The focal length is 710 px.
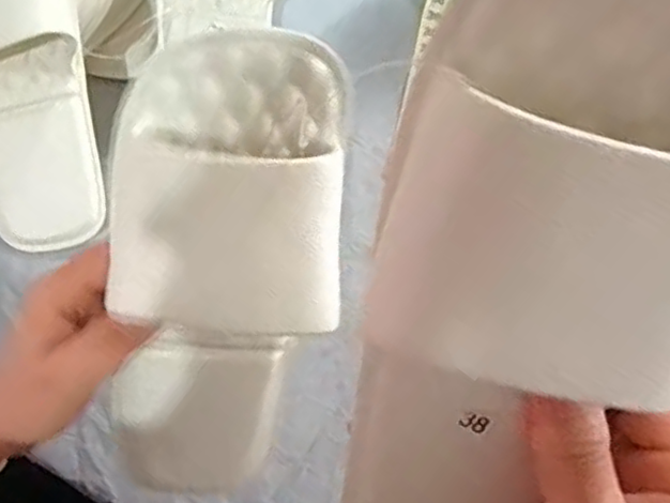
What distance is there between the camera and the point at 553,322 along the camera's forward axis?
200mm

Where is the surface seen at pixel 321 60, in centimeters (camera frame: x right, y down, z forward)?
(-0.8, -7.6, 28.7)

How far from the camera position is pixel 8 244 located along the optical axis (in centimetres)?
45.1

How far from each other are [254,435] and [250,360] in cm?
4.3

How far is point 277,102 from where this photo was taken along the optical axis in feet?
0.955

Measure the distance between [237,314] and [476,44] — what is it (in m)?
0.138

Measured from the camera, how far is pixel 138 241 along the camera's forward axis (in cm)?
27.7

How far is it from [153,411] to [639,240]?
0.750ft

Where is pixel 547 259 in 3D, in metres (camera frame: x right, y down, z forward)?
(0.051, 0.002, 0.194)

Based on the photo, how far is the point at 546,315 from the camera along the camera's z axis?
7.83 inches

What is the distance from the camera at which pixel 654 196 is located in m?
0.192

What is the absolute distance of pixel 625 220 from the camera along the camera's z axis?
0.637 feet

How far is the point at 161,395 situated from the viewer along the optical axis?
0.334 m

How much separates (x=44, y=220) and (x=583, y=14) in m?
0.369

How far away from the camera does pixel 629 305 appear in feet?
0.669

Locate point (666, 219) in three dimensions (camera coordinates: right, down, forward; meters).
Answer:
(0.079, -0.008, 0.196)
